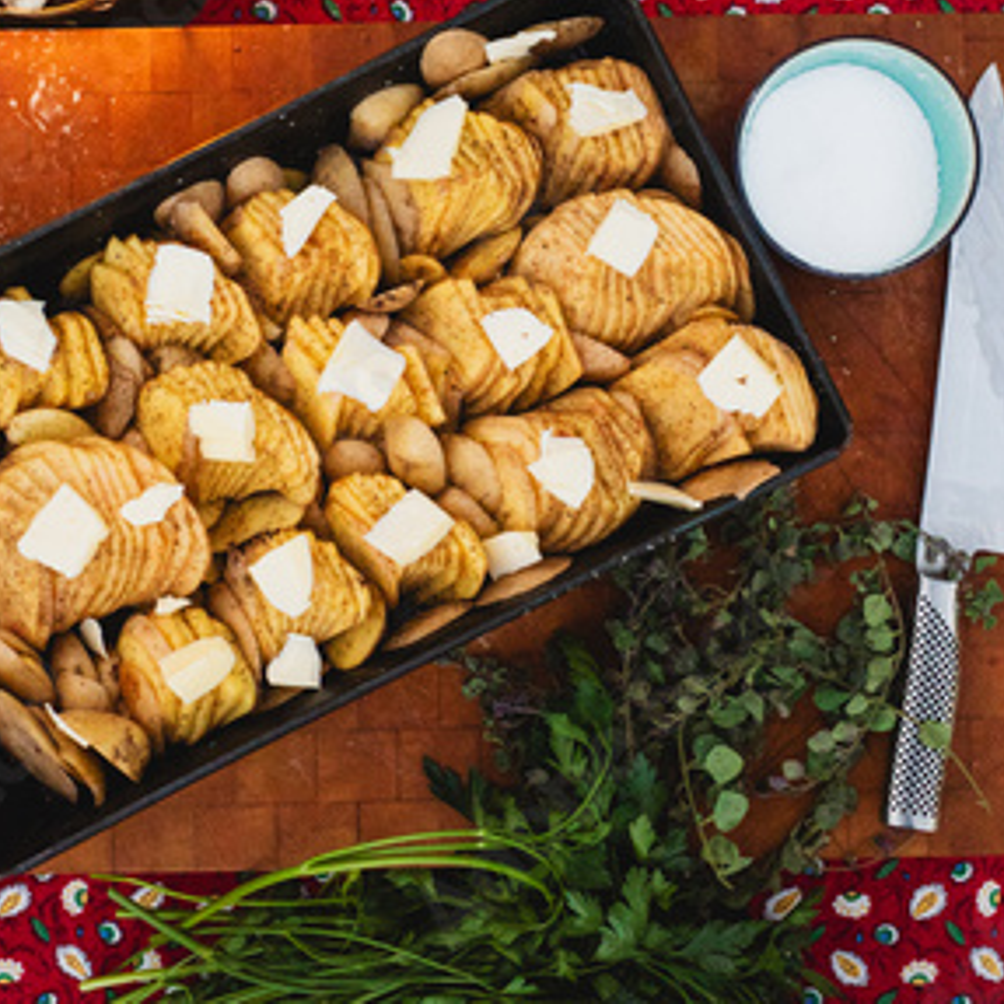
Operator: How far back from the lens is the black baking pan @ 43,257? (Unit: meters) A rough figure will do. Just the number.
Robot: 0.75
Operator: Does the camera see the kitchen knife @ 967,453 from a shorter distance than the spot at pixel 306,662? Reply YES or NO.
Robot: NO
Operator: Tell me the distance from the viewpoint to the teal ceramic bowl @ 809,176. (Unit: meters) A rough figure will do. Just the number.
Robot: 0.83
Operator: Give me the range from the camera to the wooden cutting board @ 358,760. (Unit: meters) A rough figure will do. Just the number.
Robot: 0.88
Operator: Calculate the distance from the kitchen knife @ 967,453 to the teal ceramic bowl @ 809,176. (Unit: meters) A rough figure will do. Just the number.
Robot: 0.15
